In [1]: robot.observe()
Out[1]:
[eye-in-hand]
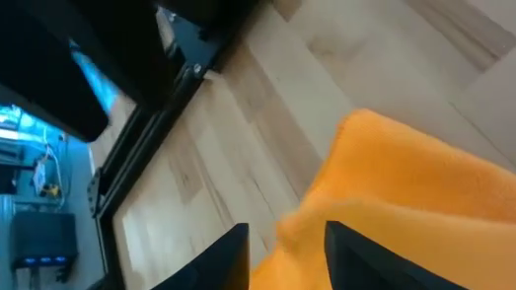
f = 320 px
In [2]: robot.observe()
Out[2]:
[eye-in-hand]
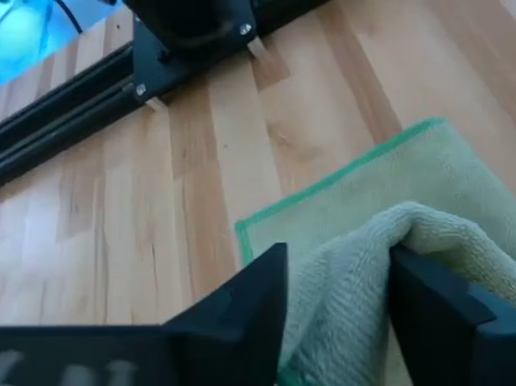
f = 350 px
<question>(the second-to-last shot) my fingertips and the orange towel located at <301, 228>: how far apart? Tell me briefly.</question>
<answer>About 13.1 cm.</answer>
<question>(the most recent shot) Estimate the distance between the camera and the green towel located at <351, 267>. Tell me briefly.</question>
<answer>About 9.7 cm.</answer>
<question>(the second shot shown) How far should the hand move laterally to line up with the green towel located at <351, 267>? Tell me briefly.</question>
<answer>Maybe 0.4 cm right.</answer>
